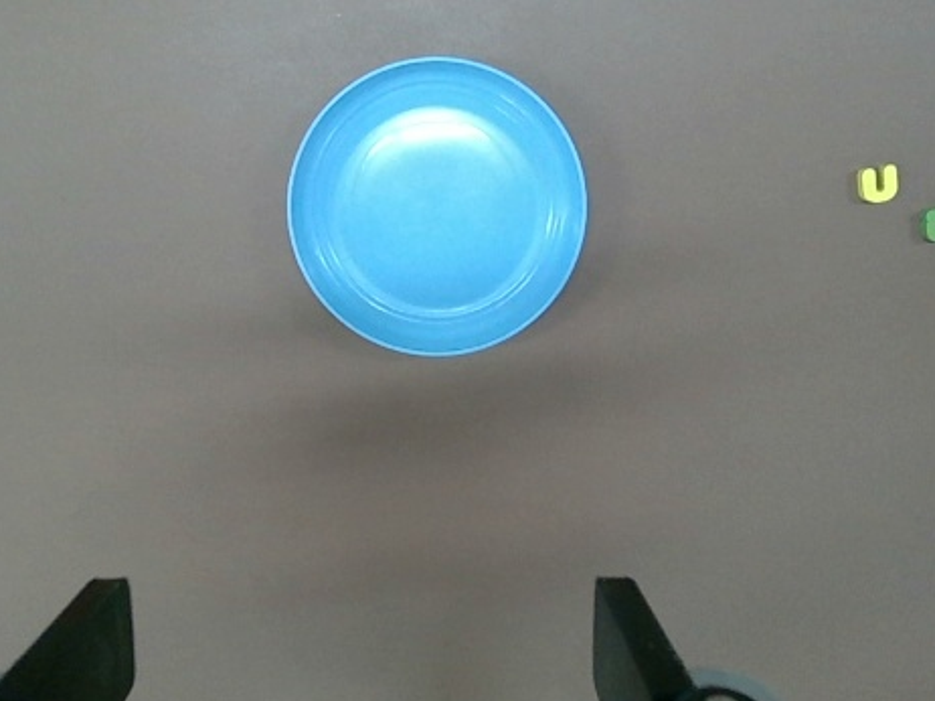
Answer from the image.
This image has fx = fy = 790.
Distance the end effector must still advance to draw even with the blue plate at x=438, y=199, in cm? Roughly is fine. 38 cm
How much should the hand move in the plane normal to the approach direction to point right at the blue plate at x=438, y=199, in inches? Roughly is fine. 1 in right; 4 in up
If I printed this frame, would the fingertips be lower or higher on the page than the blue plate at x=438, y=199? lower
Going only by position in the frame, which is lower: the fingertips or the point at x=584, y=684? the point at x=584, y=684
